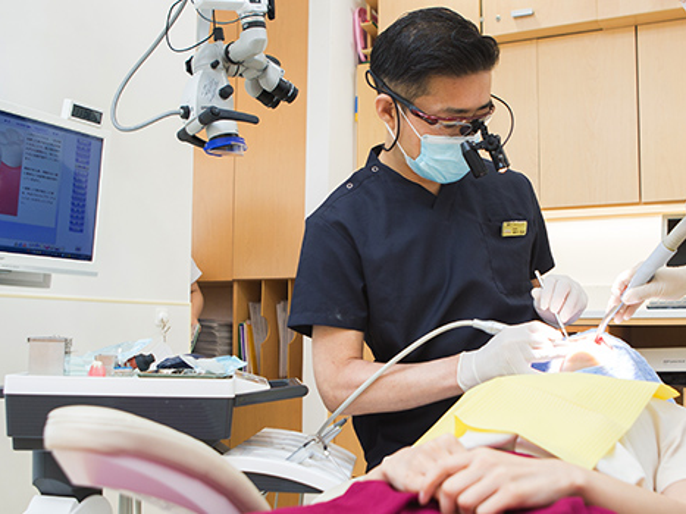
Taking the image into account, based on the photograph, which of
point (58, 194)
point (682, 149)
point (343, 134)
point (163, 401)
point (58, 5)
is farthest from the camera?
point (343, 134)

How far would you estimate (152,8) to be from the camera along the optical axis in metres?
2.34

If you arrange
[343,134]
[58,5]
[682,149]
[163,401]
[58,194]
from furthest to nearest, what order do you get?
[343,134] → [682,149] → [58,5] → [58,194] → [163,401]

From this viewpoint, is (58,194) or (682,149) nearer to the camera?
(58,194)

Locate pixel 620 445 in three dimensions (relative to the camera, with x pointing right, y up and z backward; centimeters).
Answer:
(36, -24, -89)

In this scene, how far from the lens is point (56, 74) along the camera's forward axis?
6.52 ft

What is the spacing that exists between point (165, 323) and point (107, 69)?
2.61 ft

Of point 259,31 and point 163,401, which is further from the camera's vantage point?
point 259,31

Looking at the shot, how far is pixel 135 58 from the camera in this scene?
227 centimetres

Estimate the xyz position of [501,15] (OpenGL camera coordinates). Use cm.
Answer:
(74, 112, -322)

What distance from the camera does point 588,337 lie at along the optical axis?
124 cm

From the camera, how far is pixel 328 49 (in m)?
3.43

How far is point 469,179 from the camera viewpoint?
5.00 feet

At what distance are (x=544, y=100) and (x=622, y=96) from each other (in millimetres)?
336

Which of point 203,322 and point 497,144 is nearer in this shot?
point 497,144

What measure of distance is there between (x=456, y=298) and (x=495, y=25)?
2.27 m

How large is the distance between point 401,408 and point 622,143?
217 cm

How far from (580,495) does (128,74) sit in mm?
1757

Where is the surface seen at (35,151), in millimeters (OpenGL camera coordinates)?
(-616, 212, -1453)

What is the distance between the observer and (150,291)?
225cm

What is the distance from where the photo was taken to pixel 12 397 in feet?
3.91

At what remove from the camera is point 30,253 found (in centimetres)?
145

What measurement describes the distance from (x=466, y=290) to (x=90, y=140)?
2.86 ft
